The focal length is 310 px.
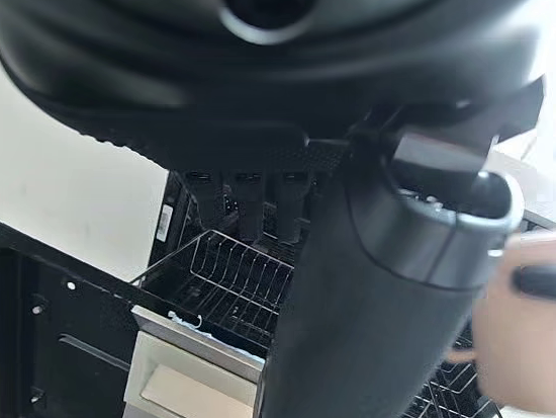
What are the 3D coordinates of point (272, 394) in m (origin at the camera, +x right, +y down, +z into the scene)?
(-0.002, 0.051, 0.082)

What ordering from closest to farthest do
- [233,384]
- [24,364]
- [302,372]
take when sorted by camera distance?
[302,372] < [233,384] < [24,364]

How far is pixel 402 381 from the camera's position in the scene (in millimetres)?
64

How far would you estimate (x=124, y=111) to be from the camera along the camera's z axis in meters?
0.057

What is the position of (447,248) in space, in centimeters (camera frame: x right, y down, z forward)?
(2.8, 0.7, 5.1)

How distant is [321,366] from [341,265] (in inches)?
1.03

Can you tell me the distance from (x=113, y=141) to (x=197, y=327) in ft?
0.465

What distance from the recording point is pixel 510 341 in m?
0.198

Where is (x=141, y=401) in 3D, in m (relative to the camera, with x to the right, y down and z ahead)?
(-0.096, 0.135, 0.206)

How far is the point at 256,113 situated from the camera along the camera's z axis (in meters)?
0.056

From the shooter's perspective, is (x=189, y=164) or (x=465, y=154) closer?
(x=465, y=154)

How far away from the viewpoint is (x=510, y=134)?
58mm

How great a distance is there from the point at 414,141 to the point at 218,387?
19.3 cm

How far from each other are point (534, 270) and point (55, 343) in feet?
1.155

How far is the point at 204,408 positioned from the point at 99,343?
3.77 inches

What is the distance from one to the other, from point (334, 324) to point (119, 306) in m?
0.199

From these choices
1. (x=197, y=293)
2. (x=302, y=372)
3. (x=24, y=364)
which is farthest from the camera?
(x=197, y=293)

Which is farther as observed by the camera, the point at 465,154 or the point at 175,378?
the point at 175,378

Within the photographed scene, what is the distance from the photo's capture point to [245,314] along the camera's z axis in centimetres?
50.3

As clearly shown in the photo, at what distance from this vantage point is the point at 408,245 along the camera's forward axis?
0.171 feet

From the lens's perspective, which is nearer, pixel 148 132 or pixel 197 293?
pixel 148 132

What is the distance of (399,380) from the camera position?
6.4cm

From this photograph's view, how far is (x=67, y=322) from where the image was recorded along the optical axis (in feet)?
0.756
